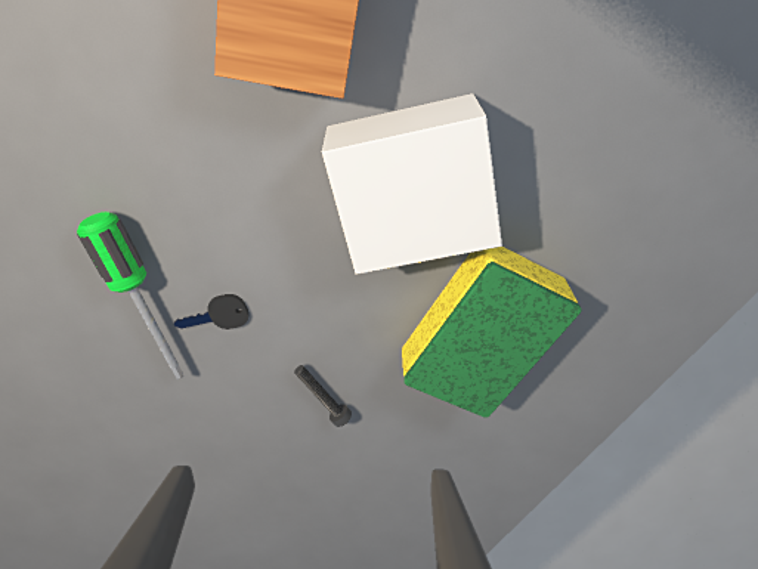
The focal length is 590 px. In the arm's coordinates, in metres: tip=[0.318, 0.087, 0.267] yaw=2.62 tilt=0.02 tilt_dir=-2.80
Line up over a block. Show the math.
Block: pixel (285, 18)
Going straight down, the gripper lands at: (352, 90)
Error right in the image: about -0.027 m
Error up in the image: about 0.039 m
Image right, in the arm's axes = (cos(yaw), sin(yaw)) = (cos(2.62), sin(2.62)) = (-0.867, 0.498)
Image up, in the arm's axes = (-sin(yaw), cos(yaw)) = (-0.498, -0.867)
Move = error right * image right + error up * image up = -0.027 * (-0.867, 0.498) + 0.039 * (-0.498, -0.867) = (0.004, -0.047) m
Target = tip + move = (0.318, 0.087) + (0.004, -0.047) = (0.322, 0.040) m
Distance to move = sqrt(0.004^2 + (-0.047)^2) = 0.047 m
Lined up before the move (within 0.02 m)? 0.047 >= 0.02, so no
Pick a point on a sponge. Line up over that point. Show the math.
Sponge: pixel (488, 330)
Going straight down, the gripper lands at: (352, 90)
Error right in the image: about 0.078 m
Error up in the image: about -0.128 m
Image right, in the arm's axes = (cos(yaw), sin(yaw)) = (cos(2.62), sin(2.62)) = (-0.867, 0.498)
Image up, in the arm's axes = (-sin(yaw), cos(yaw)) = (-0.498, -0.867)
Move = error right * image right + error up * image up = 0.078 * (-0.867, 0.498) + (-0.128) * (-0.498, -0.867) = (-0.004, 0.150) m
Target = tip + move = (0.318, 0.087) + (-0.004, 0.150) = (0.314, 0.237) m
Distance to move = sqrt((-0.004)^2 + 0.150^2) = 0.150 m
Lined up before the move (within 0.02 m)? 0.150 >= 0.02, so no
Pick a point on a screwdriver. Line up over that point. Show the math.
Screwdriver: pixel (121, 269)
Going straight down, the gripper lands at: (352, 90)
Error right in the image: about -0.132 m
Error up in the image: about -0.094 m
Image right, in the arm's axes = (cos(yaw), sin(yaw)) = (cos(2.62), sin(2.62)) = (-0.867, 0.498)
Image up, in the arm's axes = (-sin(yaw), cos(yaw)) = (-0.498, -0.867)
Move = error right * image right + error up * image up = -0.132 * (-0.867, 0.498) + (-0.094) * (-0.498, -0.867) = (0.161, 0.016) m
Target = tip + move = (0.318, 0.087) + (0.161, 0.016) = (0.479, 0.103) m
Distance to move = sqrt(0.161^2 + 0.016^2) = 0.162 m
Lined up before the move (within 0.02 m)? 0.162 >= 0.02, so no
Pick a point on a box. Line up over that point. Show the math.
Box: pixel (414, 184)
Going straight down, the gripper lands at: (352, 90)
Error right in the image: about 0.031 m
Error up in the image: about -0.034 m
Image right, in the arm's axes = (cos(yaw), sin(yaw)) = (cos(2.62), sin(2.62)) = (-0.867, 0.498)
Image up, in the arm's axes = (-sin(yaw), cos(yaw)) = (-0.498, -0.867)
Move = error right * image right + error up * image up = 0.031 * (-0.867, 0.498) + (-0.034) * (-0.498, -0.867) = (-0.010, 0.045) m
Target = tip + move = (0.318, 0.087) + (-0.010, 0.045) = (0.308, 0.132) m
Distance to move = sqrt((-0.010)^2 + 0.045^2) = 0.046 m
Lined up before the move (within 0.02 m)? 0.046 >= 0.02, so no
